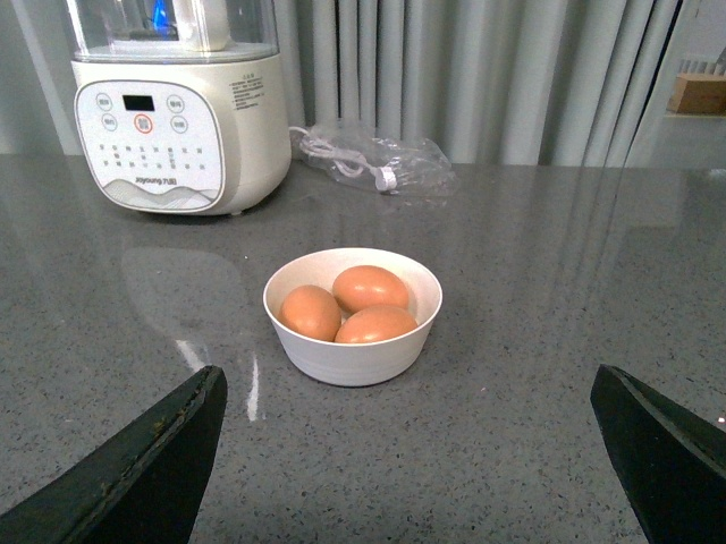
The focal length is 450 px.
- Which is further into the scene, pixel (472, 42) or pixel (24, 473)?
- pixel (472, 42)
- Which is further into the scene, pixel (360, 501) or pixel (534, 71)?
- pixel (534, 71)
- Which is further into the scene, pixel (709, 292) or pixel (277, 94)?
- pixel (277, 94)
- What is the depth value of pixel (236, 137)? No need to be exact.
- 458 mm
